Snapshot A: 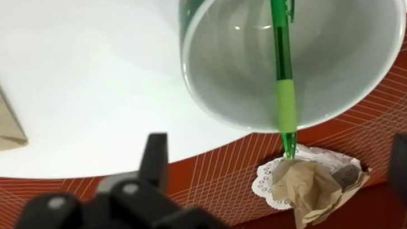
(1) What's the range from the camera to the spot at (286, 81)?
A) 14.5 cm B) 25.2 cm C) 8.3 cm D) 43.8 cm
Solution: B
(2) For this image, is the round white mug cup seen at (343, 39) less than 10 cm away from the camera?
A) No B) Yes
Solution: A
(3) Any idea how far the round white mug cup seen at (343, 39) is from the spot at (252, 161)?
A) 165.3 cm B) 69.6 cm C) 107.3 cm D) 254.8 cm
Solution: B
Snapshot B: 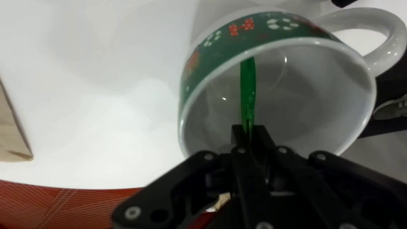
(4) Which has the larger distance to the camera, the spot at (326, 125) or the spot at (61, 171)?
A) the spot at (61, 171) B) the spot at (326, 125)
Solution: A
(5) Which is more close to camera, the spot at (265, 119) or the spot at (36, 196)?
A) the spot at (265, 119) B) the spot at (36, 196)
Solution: A
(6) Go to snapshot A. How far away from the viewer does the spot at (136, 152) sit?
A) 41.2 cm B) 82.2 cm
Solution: A
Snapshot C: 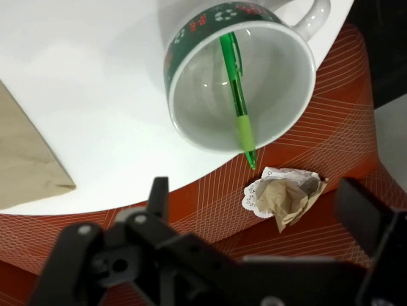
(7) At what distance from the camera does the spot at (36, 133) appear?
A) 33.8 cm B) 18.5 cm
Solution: A
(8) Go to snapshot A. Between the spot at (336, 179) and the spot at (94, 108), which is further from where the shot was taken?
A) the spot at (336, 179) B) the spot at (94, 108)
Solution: A
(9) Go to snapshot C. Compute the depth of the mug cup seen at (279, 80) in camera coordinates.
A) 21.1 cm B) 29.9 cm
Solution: B
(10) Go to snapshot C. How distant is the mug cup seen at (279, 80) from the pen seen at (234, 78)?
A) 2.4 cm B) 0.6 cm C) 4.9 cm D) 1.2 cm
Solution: C
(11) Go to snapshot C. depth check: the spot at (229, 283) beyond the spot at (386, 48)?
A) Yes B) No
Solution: B
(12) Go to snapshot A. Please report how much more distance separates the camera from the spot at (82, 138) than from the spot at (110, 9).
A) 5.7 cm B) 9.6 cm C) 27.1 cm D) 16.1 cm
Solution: B
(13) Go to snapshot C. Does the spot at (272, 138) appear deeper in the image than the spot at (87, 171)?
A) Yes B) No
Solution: B
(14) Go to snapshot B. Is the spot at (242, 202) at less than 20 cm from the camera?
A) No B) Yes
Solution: B
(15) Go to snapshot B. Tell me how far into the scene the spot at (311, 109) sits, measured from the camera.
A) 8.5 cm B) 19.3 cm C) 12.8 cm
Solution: B
